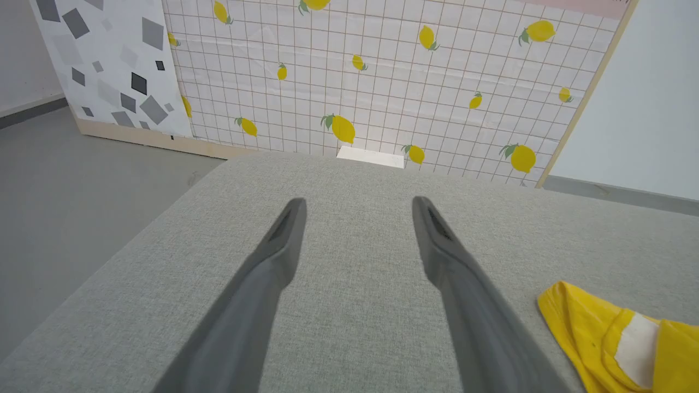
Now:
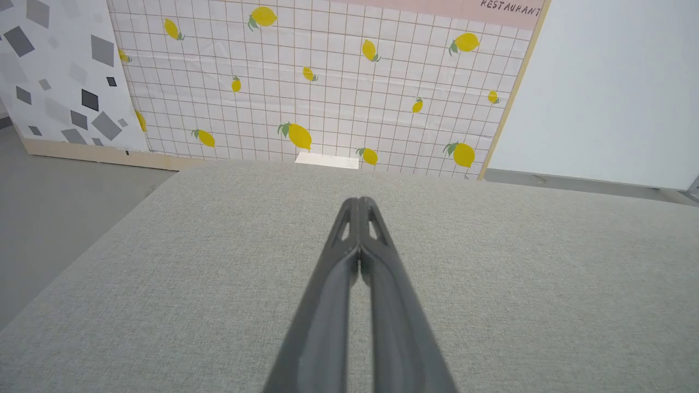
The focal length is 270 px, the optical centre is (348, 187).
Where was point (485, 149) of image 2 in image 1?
[549, 154]
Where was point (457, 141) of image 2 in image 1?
[517, 142]
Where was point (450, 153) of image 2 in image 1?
[507, 155]
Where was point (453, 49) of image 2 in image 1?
[524, 38]
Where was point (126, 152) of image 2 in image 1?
[171, 136]
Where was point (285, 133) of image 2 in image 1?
[328, 125]
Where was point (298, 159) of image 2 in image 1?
[340, 153]
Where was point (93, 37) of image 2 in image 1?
[144, 19]
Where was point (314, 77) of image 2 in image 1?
[364, 66]
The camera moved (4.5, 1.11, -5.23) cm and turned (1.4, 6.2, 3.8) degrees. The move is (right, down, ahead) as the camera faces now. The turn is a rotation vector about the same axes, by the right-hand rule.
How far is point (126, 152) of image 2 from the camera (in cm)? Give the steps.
Same point in image 1: (171, 136)
Lens distortion: small
With the camera's turn undone = (171, 136) rotated by (-1.4, -6.2, -3.8) degrees = (124, 153)
Parallax in x = 124 - 126 = -2 px, too small to triangulate
Depth ~ 103.4 cm
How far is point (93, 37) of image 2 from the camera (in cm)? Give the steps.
Same point in image 1: (144, 19)
Lens distortion: too large to triangulate
Depth ~ 80.3 cm
